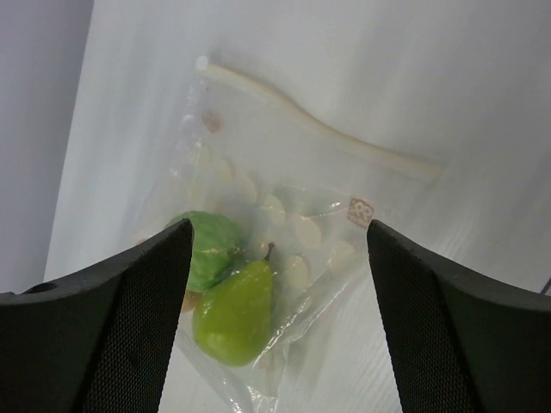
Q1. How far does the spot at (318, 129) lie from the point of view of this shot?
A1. 11.2 inches

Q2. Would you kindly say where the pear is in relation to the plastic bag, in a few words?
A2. Inside the plastic bag

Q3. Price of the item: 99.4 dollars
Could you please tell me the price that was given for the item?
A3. 99.4 dollars

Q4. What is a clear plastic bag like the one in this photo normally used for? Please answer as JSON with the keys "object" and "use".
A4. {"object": "clear plastic bag", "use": "holding and storing items such as food"}

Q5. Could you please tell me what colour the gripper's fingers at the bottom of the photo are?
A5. The gripper's fingers are black.

